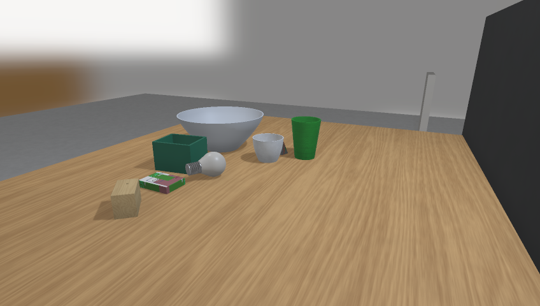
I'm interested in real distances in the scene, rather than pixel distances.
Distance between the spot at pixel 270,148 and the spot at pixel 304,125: 98 millimeters
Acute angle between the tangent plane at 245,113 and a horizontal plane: 64°
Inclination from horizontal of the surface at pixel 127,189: 0°
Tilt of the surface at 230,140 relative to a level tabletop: 51°
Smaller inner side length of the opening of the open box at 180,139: 67 millimeters
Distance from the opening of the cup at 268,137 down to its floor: 54 millimeters
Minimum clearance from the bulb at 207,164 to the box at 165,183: 11 millimeters
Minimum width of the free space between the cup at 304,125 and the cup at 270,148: 27 millimeters
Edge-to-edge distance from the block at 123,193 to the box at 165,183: 37 millimeters
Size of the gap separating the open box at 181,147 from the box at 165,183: 38 millimeters
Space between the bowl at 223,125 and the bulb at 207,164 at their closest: 84 millimeters
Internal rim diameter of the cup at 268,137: 73 millimeters
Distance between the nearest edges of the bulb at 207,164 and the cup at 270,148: 97 millimeters
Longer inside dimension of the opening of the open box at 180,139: 85 millimeters
